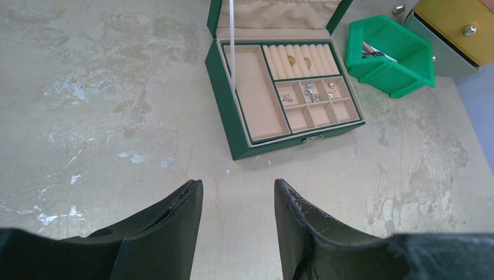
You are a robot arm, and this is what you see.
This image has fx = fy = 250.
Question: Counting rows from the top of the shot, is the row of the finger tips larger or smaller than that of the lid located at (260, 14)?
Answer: Larger.

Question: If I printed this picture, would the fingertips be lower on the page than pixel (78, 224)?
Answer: No.

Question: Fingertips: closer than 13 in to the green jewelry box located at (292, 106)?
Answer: Yes.

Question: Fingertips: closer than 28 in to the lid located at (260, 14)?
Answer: Yes.

